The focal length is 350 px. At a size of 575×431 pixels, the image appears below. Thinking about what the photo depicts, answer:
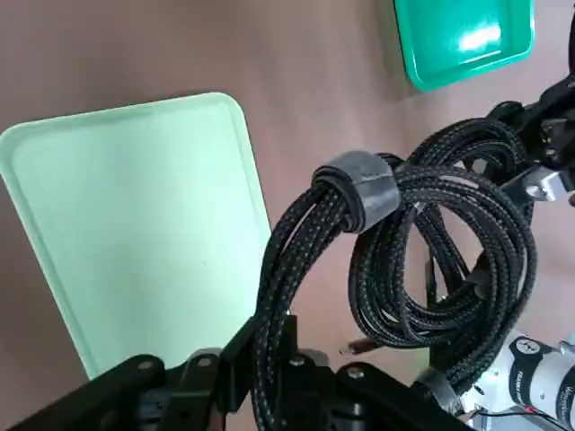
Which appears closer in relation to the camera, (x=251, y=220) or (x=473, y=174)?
(x=473, y=174)

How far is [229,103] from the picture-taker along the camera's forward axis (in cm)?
44.4

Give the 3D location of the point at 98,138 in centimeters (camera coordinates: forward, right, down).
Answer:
(38.8, -21.4, -9.2)

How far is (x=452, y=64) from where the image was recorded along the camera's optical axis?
61.8cm

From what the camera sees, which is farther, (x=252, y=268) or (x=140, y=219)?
(x=252, y=268)

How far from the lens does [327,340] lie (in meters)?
0.579

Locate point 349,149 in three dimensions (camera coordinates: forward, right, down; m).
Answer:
(0.543, 0.093, -0.111)

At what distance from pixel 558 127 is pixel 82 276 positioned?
1.570ft

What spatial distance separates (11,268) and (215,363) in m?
0.380

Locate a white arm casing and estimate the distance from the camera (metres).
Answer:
(532,378), 0.649 metres

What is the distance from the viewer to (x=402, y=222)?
5.78 inches

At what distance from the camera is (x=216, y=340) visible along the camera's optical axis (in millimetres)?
489

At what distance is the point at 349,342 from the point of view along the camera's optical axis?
23.65 inches

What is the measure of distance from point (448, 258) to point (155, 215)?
13.66 inches

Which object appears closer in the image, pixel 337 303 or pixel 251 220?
pixel 251 220

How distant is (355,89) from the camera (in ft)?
1.746

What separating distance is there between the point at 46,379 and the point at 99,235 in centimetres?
17.7

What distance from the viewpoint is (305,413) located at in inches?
3.09
